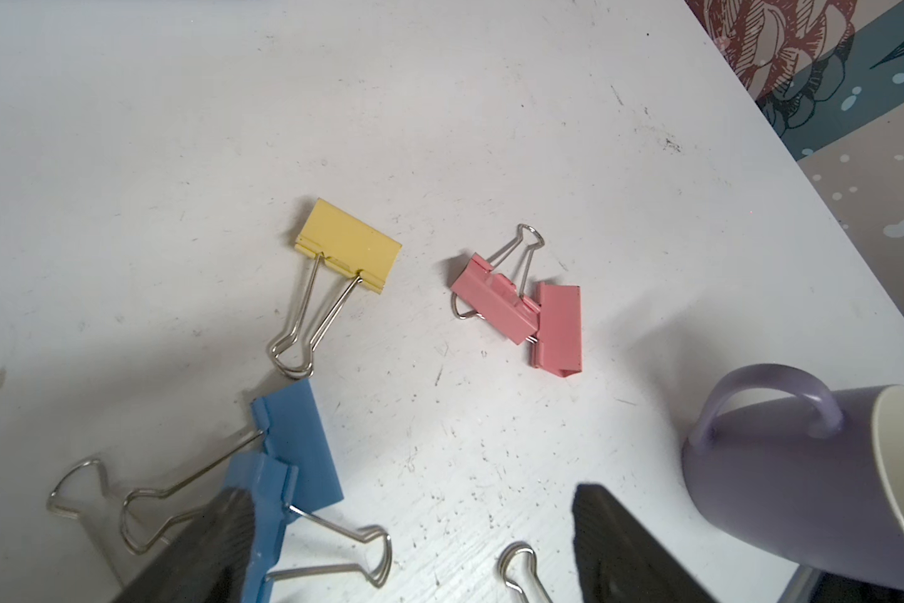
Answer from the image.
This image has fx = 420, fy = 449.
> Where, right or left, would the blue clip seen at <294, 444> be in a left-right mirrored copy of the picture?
right
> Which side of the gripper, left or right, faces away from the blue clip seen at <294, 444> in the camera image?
right
